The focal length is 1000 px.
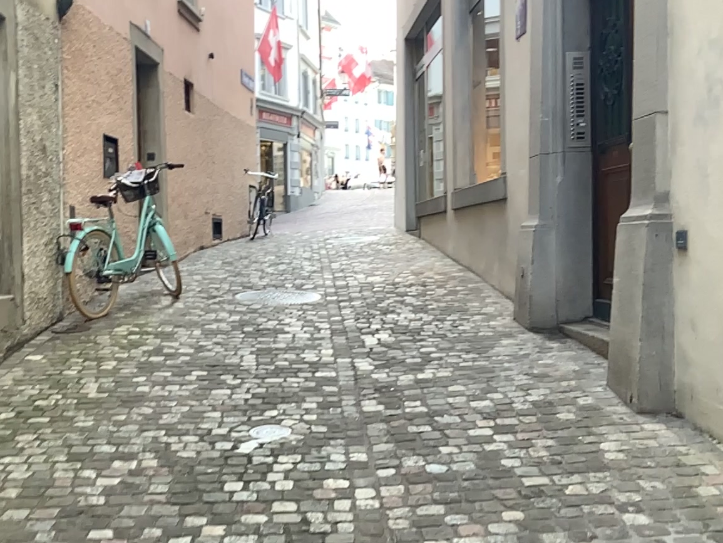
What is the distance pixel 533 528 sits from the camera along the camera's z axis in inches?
129

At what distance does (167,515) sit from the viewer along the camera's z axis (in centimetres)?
345

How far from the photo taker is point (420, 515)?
3438 mm

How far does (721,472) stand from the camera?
3.73 metres

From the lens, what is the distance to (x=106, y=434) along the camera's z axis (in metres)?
4.37

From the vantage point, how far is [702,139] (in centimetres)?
417

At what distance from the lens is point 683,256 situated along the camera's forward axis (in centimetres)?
441

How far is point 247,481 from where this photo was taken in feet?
12.4

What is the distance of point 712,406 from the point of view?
412 cm
